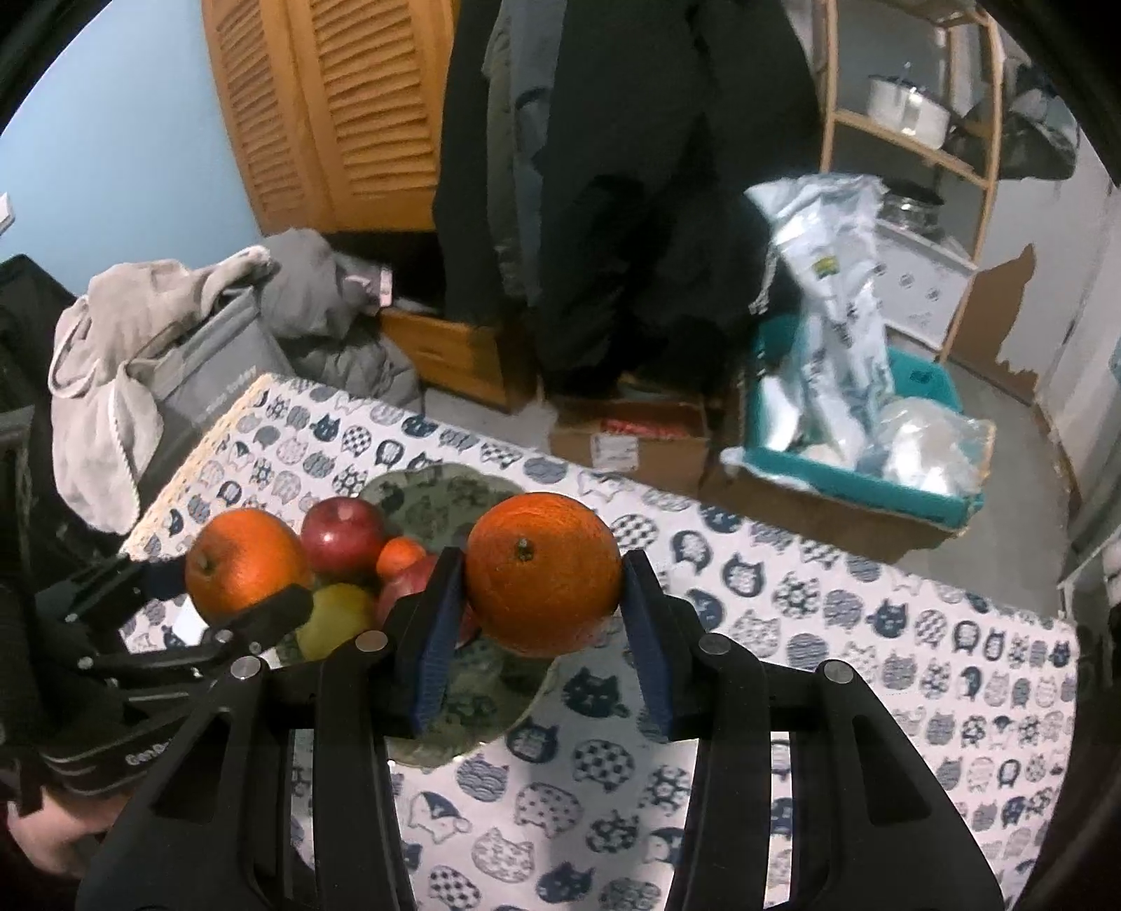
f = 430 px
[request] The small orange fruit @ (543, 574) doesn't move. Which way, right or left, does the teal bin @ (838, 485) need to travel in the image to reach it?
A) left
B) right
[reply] A
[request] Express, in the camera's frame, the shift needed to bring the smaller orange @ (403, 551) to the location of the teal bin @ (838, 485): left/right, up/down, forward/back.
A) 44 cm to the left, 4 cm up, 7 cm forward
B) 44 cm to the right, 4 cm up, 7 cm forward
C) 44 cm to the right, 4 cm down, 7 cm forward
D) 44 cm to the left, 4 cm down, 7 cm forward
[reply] B
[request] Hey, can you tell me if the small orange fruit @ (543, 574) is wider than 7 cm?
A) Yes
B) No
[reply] B
